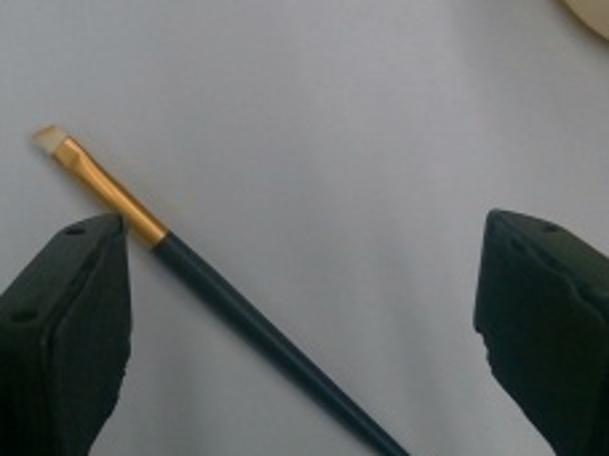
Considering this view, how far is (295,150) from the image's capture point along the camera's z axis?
0.176 meters

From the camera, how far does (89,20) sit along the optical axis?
0.157 meters

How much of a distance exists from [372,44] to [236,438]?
0.130m

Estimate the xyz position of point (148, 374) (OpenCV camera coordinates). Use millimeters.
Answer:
(-41, 39, 150)

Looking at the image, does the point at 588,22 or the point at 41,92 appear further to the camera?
the point at 588,22

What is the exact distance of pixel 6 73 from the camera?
0.147 metres

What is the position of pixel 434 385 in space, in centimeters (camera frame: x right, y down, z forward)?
(3.9, 4.8, 18.3)

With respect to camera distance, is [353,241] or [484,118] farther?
[484,118]

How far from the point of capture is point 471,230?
0.649ft

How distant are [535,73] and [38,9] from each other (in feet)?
0.564

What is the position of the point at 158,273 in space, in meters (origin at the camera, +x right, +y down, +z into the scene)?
(-0.040, 0.012, 0.155)

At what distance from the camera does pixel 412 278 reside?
0.186m

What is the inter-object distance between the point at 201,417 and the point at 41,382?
9.7 cm

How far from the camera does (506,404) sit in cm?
19.3

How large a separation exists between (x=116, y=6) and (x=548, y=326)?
14.0cm

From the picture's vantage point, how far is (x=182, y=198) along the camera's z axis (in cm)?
16.1

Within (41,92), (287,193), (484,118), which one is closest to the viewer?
(41,92)

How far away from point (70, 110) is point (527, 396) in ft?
0.420

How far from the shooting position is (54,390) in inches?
2.50

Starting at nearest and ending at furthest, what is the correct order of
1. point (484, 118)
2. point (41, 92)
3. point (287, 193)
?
point (41, 92), point (287, 193), point (484, 118)

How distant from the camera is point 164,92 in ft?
0.534

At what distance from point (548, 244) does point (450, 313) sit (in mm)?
106

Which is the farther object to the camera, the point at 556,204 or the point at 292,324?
the point at 556,204
